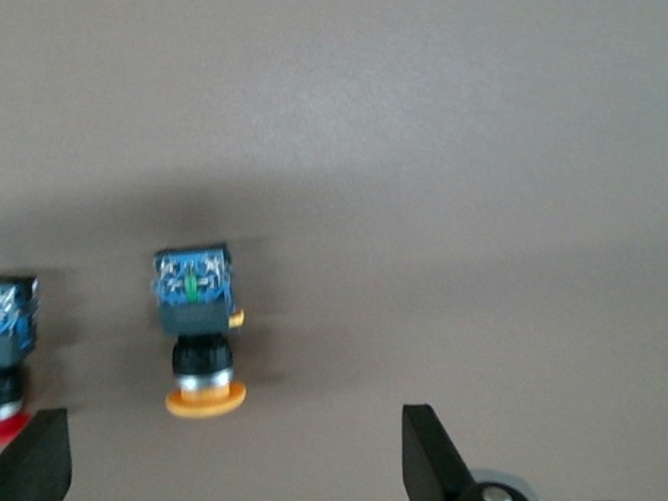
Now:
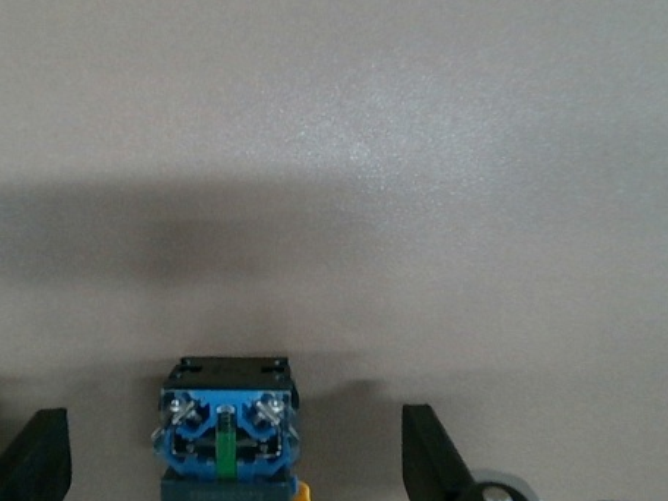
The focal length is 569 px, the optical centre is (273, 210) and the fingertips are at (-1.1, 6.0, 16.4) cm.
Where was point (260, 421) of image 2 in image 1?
[208, 271]
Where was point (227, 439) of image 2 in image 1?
[191, 281]
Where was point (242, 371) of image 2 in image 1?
[199, 248]
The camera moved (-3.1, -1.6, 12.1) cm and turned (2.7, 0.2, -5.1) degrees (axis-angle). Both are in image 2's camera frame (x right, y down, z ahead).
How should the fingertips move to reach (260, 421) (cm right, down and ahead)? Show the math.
Same point in image 1: (208, 271)
Lens distortion: small
Without the rotation = (208, 271) rotated by (-2.7, -0.2, 5.1) degrees = (199, 292)
Disparity in y = 292 - 421 = -129 px
Pixels from centre = 292 - 210 = 82 px
Depth = (focal length * move down - pixels from centre * move ahead) / disparity = (569 * (-1.6) - 82 * 12.1) / (-129) = (-910.4 - 992.2) / (-129) = -1902.6 / (-129) = 14.7 cm
Right of the camera = (x - centre x) * depth / focal length = (260 - 273) * 14.7 / 569 = -0.3 cm
Down from the camera = (y - centre y) * depth / focal length = (421 - 210) * 14.7 / 569 = 5.5 cm
Offset = (right, down, depth) - fingertips = (-0.3, 5.5, 14.7) - (-1.1, 6.0, 16.4) = (0.8, -0.5, -1.7) cm
Would the fingertips close on that exact spot? yes
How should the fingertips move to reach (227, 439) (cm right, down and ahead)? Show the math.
Same point in image 1: (191, 281)
Lens distortion: small
Without the rotation = (191, 281) rotated by (-2.7, -0.2, 5.1) degrees = (181, 301)
Disparity in y = 301 - 439 = -138 px
Pixels from centre = 301 - 210 = 91 px
Depth = (focal length * move down - pixels from centre * move ahead) / disparity = (569 * (-1.6) - 91 * 12.1) / (-138) = (-910.4 - 1101.1) / (-138) = -2011.5 / (-138) = 14.6 cm
Right of the camera = (x - centre x) * depth / focal length = (227 - 273) * 14.6 / 569 = -1.2 cm
Down from the camera = (y - centre y) * depth / focal length = (439 - 210) * 14.6 / 569 = 5.9 cm
Offset = (right, down, depth) - fingertips = (-1.2, 5.9, 14.6) - (-1.1, 6.0, 16.4) = (-0.1, -0.1, -1.8) cm
Would the fingertips close on that exact spot? yes
